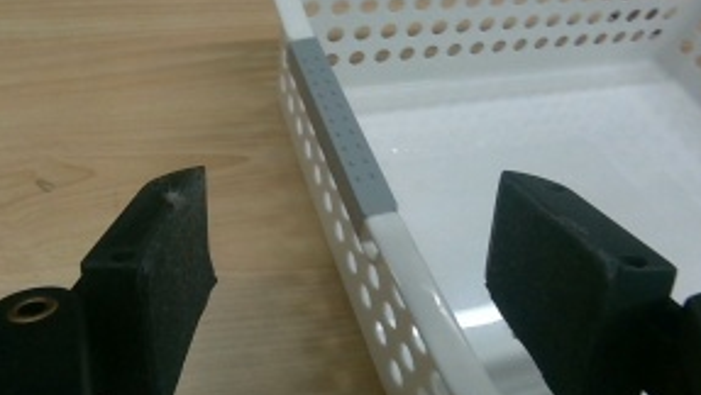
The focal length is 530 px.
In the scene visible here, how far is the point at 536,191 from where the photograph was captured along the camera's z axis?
9.7cm

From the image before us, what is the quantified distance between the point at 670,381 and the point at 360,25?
0.756 ft

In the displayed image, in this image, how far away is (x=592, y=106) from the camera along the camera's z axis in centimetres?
33.3

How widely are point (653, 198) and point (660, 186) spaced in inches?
0.49

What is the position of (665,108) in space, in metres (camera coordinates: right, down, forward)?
(0.195, -0.056, 0.347)

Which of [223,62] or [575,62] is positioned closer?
[223,62]

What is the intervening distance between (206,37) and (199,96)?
0.051 meters

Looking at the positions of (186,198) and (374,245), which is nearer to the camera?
(186,198)

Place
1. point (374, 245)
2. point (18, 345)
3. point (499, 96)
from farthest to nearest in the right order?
point (499, 96), point (374, 245), point (18, 345)

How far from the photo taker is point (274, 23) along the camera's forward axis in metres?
0.330

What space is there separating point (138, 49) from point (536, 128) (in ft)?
0.760

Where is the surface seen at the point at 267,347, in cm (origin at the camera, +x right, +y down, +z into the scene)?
(-3.2, 5.8, 20.3)

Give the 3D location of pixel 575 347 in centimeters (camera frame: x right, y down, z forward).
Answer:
(3.3, 2.2, 8.1)

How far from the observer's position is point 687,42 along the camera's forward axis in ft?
1.179

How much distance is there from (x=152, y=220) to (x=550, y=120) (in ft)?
0.929

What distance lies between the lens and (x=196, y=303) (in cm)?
9.1

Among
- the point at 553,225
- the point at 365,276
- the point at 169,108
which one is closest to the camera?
the point at 553,225

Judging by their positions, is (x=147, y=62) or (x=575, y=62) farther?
(x=575, y=62)

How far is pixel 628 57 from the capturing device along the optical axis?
1.200ft

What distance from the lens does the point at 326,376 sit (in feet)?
0.658

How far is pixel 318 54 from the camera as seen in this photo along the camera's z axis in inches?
7.38

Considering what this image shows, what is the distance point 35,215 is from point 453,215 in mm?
190

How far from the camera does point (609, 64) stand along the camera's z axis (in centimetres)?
36.2
